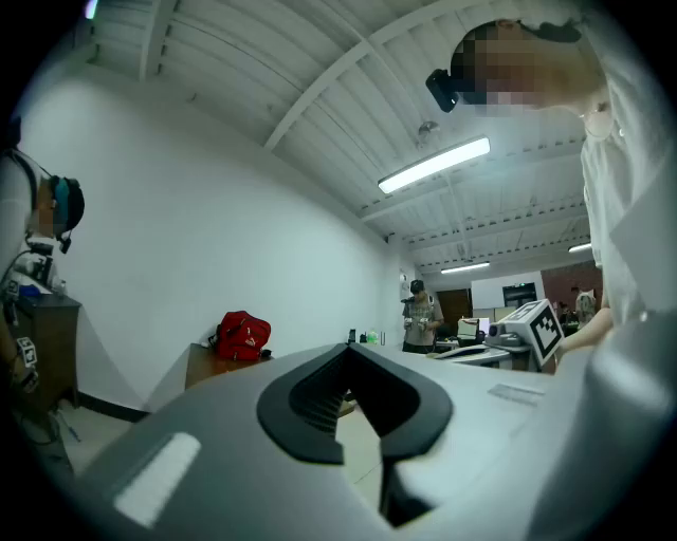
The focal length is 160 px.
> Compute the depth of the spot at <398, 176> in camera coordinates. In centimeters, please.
About 138.8 cm
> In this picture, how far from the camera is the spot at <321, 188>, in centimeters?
About 195.0 cm
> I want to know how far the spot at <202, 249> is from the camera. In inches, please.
About 37.4 in
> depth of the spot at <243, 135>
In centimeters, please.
About 120.2 cm
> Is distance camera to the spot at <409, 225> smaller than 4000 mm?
Yes
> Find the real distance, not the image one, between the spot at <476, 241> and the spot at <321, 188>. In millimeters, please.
About 3380 mm
